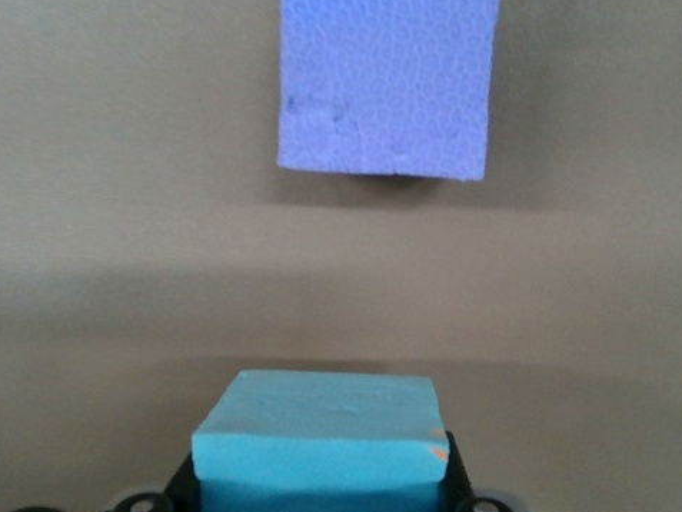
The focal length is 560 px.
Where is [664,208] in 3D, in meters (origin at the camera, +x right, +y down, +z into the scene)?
(0.127, -0.019, 0.212)

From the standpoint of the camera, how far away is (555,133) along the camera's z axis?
0.210 metres

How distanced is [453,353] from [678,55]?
14.3 cm

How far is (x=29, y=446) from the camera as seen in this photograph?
10.54 inches

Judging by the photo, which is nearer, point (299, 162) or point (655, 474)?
point (299, 162)

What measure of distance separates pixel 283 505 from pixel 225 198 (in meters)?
0.134

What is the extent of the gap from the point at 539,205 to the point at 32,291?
22.1cm

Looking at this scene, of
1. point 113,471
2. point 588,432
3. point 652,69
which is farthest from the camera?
point 113,471

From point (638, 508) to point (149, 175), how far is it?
260 millimetres

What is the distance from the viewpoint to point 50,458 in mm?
268

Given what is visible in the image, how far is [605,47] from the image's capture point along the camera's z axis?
0.201 metres

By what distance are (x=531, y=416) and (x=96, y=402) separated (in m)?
0.197

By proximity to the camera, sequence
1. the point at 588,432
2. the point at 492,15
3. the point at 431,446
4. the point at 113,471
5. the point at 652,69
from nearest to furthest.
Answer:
the point at 431,446 → the point at 492,15 → the point at 652,69 → the point at 588,432 → the point at 113,471

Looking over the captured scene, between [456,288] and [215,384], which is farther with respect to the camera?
[215,384]

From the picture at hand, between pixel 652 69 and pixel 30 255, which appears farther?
pixel 30 255

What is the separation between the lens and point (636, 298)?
0.724 ft

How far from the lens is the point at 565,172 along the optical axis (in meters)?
0.213

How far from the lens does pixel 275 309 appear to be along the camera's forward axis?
23.8 centimetres

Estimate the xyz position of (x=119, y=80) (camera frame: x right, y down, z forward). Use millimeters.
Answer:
(-88, -70, 224)

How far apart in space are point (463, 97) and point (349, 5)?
0.043 m

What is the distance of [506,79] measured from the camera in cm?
20.7

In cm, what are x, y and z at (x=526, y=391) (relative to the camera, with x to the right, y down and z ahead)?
(8.0, 5.8, 23.4)

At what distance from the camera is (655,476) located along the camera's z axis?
0.238m
